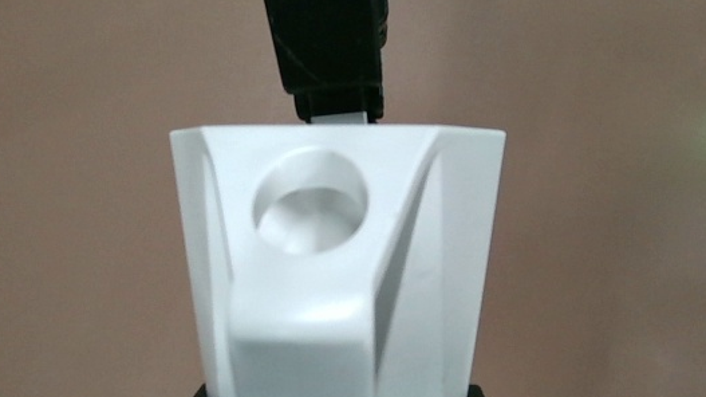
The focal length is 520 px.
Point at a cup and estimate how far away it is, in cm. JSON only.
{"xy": [343, 305], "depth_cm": 9.2}
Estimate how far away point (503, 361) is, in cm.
57.8
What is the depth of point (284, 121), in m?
0.602
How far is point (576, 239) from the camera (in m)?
0.612
